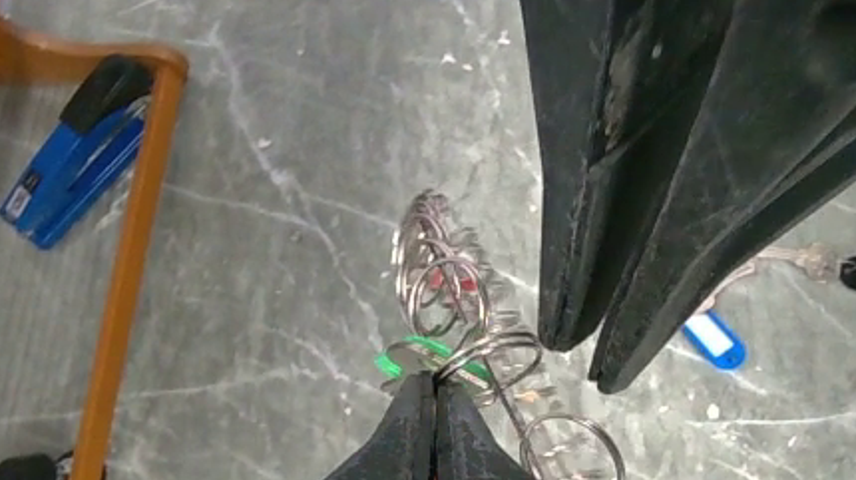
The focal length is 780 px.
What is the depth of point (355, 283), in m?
0.53
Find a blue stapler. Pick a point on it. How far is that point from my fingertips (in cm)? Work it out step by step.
Where the fingertips would meet: at (450, 396), depth ~ 14.9 cm
Blue stapler: at (94, 144), depth ~ 55.7 cm
Forward = object depth - fingertip depth = 55.7 - 14.9 = 40.8 cm
Right of the fingertips ~ -25.2 cm
Down from the fingertips ~ -12.9 cm
Total distance = sqrt(forward**2 + right**2 + down**2) = sqrt(40.8**2 + (-25.2)**2 + (-12.9)**2) = 49.7 cm
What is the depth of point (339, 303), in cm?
52.9
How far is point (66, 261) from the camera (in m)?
0.58
